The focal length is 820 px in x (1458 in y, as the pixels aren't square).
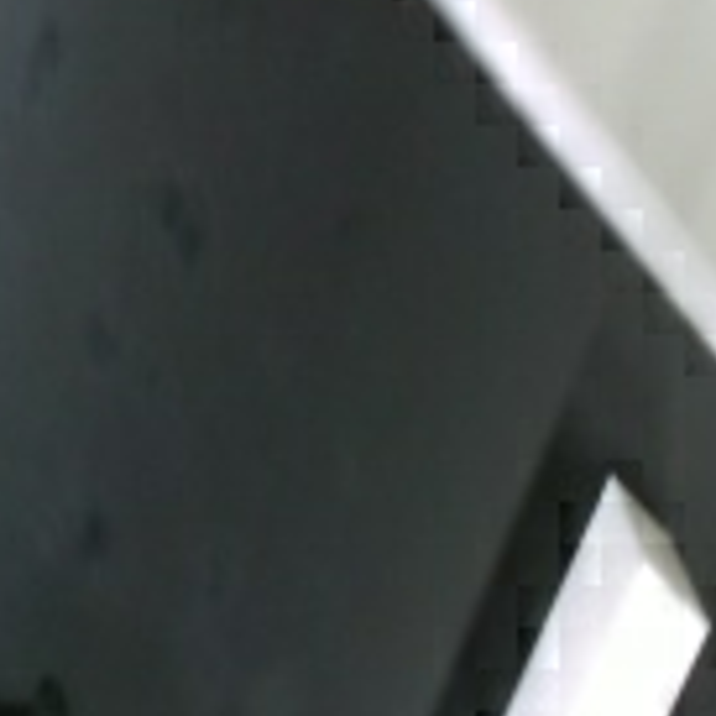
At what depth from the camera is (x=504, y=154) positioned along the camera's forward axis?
0.726ft

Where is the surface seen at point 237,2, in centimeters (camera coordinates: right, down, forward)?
(-3.1, -5.2, 21.4)

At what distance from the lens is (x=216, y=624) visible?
0.25m

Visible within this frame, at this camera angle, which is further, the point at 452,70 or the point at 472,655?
the point at 472,655

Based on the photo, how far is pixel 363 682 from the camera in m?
0.25

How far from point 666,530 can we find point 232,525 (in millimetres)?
126

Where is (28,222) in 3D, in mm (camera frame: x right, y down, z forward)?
(-90, -21, 226)

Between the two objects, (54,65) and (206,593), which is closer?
(54,65)

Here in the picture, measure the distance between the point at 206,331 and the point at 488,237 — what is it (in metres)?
0.08

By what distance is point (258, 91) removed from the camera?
0.22 meters

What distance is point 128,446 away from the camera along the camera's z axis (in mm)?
238

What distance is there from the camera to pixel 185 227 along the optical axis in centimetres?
22.5

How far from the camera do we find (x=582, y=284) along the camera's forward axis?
22.8 centimetres

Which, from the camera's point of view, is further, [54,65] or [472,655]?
[472,655]

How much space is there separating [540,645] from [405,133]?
0.10m

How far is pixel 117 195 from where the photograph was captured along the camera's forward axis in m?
0.22

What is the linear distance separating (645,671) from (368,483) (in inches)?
3.12

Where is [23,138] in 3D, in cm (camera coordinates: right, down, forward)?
(-9.0, -3.3, 22.1)

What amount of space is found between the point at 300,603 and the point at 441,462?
49 millimetres

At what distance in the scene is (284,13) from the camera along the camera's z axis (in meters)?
0.21

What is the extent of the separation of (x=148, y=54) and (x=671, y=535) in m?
0.17
